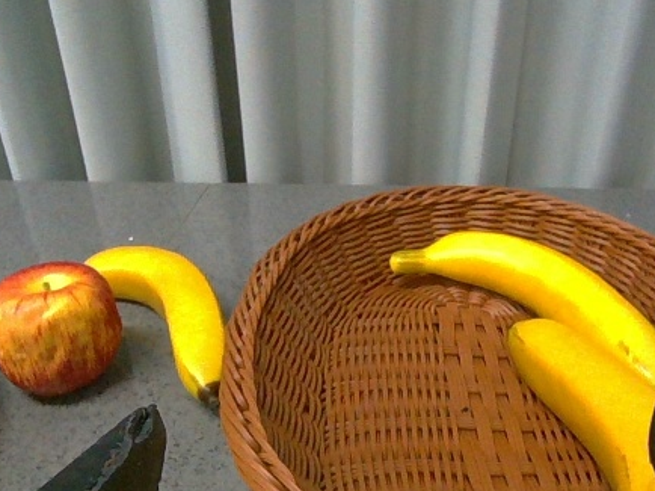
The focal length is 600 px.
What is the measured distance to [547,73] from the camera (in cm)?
62.3

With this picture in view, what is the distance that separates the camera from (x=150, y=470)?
3.56 inches

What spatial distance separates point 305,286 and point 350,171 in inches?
12.62

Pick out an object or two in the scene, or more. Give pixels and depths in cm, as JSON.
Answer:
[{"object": "half-hidden banana", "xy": [611, 475], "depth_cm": 24.8}, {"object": "fully seen banana", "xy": [544, 284], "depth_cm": 37.0}]

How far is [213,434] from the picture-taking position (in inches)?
12.38

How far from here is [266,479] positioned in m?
0.20

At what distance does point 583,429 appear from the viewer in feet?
0.90

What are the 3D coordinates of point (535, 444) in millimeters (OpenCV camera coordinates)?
(103, 99, 289)

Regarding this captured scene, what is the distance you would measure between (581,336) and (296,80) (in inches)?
16.78

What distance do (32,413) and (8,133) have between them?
0.42 metres

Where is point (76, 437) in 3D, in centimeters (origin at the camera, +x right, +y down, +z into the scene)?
(-13.4, 10.2, 31.5)

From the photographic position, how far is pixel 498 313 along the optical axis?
15.48 inches

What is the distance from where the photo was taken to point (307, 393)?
31.2cm

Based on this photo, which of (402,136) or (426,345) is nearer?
(426,345)

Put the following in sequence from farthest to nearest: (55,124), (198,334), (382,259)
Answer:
(55,124)
(382,259)
(198,334)

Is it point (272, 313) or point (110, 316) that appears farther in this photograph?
point (110, 316)

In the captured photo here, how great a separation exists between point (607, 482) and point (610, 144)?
1.531ft

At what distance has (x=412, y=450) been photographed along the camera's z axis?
0.941ft
